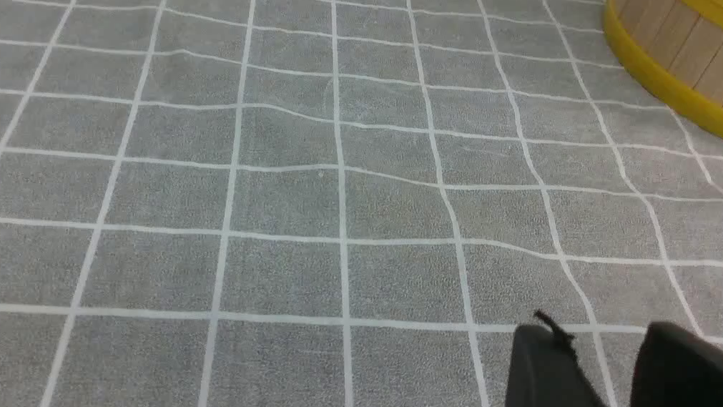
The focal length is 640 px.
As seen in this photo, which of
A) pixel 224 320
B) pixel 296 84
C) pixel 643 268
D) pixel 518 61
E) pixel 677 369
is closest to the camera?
pixel 677 369

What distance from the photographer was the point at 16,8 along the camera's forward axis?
0.336 m

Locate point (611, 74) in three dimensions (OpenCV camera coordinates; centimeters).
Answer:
(14.8, -7.6, 38.9)

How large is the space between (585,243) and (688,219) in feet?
0.197

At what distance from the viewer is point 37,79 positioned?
0.299 m

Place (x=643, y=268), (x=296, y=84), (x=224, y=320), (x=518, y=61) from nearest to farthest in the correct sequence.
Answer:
(x=224, y=320) < (x=643, y=268) < (x=296, y=84) < (x=518, y=61)

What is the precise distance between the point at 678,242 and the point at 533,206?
6.6 cm

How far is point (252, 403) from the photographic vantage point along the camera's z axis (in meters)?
0.206

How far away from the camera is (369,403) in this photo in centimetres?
21.3

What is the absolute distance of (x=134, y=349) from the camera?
21.2cm

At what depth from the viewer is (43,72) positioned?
0.303 metres

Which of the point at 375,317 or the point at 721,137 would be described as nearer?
the point at 375,317

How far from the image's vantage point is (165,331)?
218 mm

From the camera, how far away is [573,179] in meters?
0.314

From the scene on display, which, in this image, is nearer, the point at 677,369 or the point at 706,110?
the point at 677,369

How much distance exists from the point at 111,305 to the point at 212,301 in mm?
34

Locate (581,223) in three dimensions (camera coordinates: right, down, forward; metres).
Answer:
(0.098, 0.009, 0.292)

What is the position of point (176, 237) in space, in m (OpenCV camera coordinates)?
(-0.071, 0.013, 0.247)

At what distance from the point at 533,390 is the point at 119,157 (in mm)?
223

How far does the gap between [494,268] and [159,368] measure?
135 millimetres

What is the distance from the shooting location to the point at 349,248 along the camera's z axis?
0.847 ft

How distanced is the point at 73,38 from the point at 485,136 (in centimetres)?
21.3

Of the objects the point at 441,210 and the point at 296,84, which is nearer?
the point at 441,210
